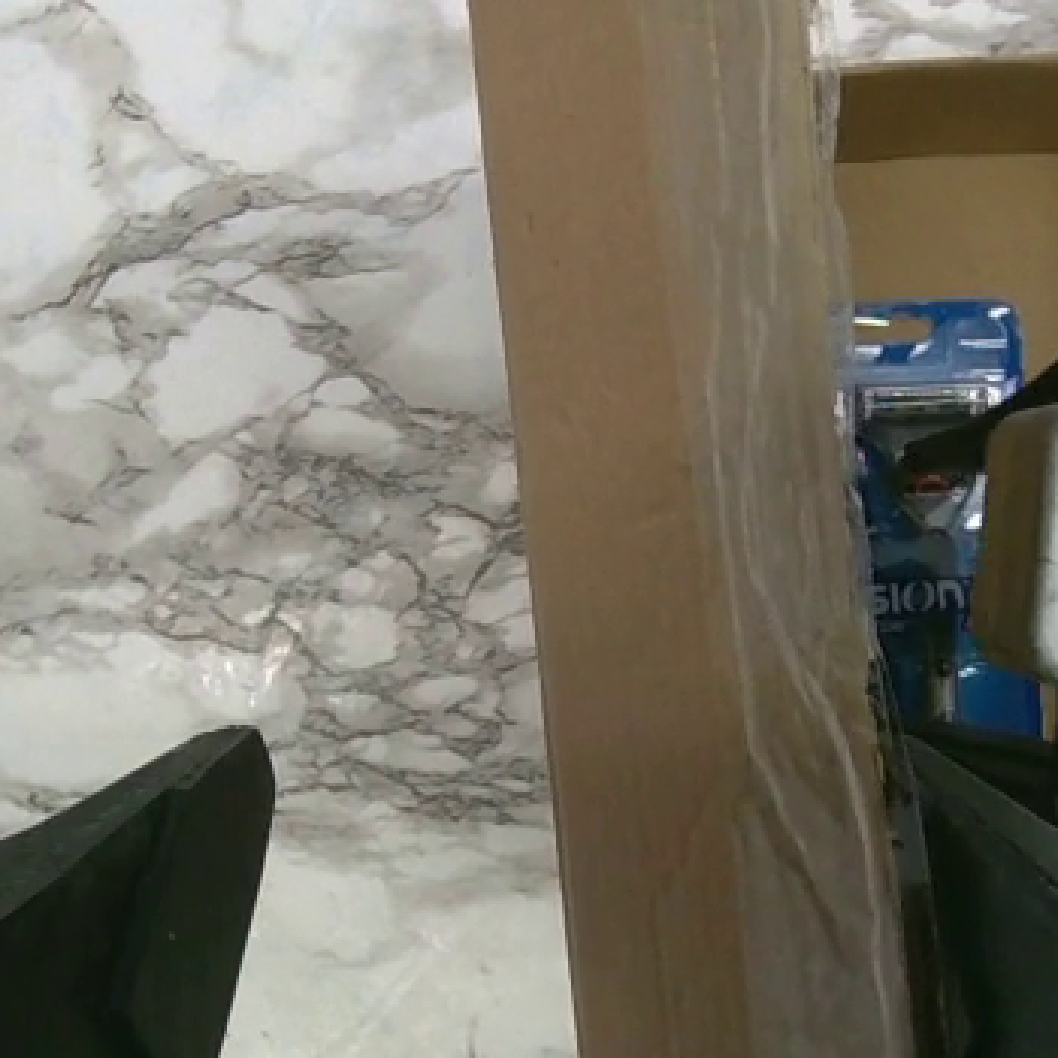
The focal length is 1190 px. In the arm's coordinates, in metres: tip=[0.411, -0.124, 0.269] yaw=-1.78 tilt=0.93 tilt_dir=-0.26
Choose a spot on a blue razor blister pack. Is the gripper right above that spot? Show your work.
Blue razor blister pack: at (941, 364)
Spot straight below the gripper: (557, 763)
Error right in the picture ≈ 0.134 m
Error up in the picture ≈ 0.118 m
Picture right, in the arm's axes = (cos(yaw), sin(yaw)) = (cos(-1.78), sin(-1.78)) = (-0.208, -0.978)
Picture up, in the arm's axes = (-sin(yaw), cos(yaw)) = (0.978, -0.208)
Move = error right · picture right + error up · picture up = 0.134 · (-0.208, -0.978) + 0.118 · (0.978, -0.208) = (0.088, -0.156) m
Target = tip + move = (0.411, -0.124) + (0.088, -0.156) = (0.499, -0.280) m
Length of the move = √(0.088² + (-0.156)²) = 0.179 m
Lined up (within 0.02 m)? 0.179 ≥ 0.02, so no
